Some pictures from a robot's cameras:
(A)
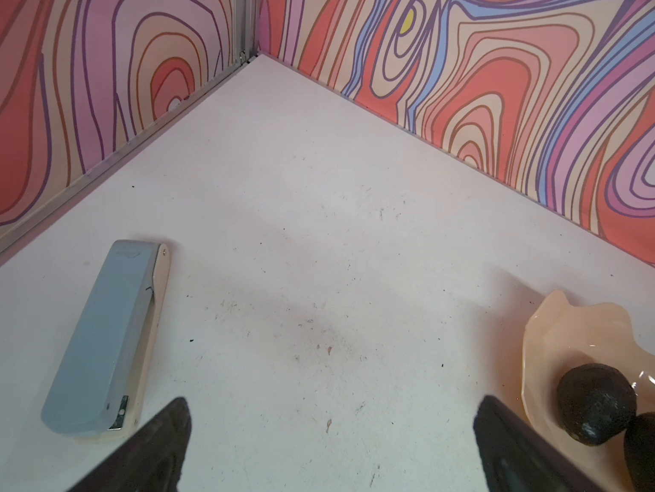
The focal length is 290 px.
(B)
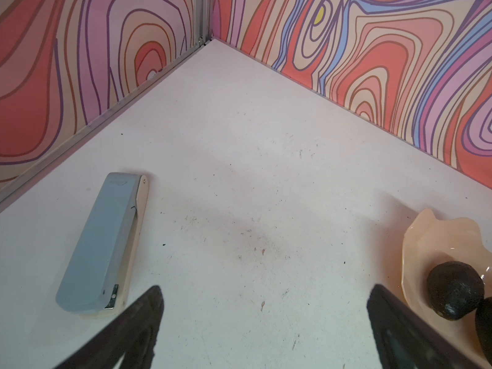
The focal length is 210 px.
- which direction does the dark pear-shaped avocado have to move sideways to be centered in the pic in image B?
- Left
